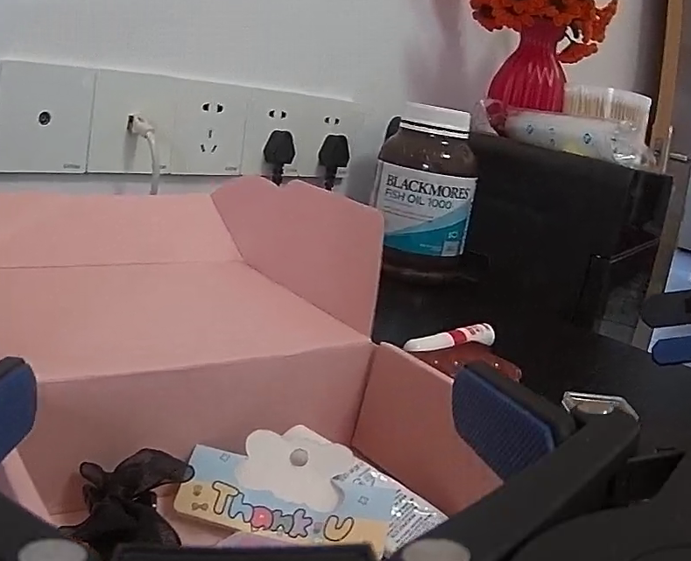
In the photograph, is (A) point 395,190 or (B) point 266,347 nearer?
(B) point 266,347

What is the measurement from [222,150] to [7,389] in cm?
53.0

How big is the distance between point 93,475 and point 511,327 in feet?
1.329

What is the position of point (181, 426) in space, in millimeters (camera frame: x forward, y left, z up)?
(238, 60, -56)

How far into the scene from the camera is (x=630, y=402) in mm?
422

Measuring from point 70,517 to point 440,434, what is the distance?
0.148 metres

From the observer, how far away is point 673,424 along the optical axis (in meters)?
0.394

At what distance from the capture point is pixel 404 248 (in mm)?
602

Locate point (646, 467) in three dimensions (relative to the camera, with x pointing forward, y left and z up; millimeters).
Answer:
(88, -46, -29)

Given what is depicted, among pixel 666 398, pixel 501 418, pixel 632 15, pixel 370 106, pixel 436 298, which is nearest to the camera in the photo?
pixel 501 418

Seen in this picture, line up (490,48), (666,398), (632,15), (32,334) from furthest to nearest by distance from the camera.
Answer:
(632,15), (490,48), (666,398), (32,334)

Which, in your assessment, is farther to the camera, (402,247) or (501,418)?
(402,247)

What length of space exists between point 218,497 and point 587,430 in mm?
163

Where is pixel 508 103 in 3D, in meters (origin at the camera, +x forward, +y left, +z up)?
(0.807, -0.215, 0.222)

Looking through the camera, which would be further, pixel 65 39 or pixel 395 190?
pixel 395 190

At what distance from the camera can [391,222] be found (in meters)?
0.604

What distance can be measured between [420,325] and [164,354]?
30.3 centimetres

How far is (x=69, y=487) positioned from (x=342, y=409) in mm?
126

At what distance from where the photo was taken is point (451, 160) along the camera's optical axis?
0.595 metres

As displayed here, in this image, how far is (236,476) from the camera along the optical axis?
23.2cm

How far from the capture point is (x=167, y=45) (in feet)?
1.780

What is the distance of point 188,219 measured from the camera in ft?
1.128

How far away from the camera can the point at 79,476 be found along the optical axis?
0.692 ft
